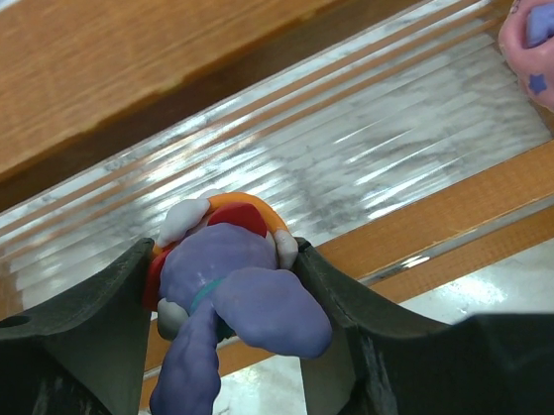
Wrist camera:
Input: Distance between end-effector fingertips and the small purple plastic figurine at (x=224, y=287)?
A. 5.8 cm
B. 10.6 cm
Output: A.
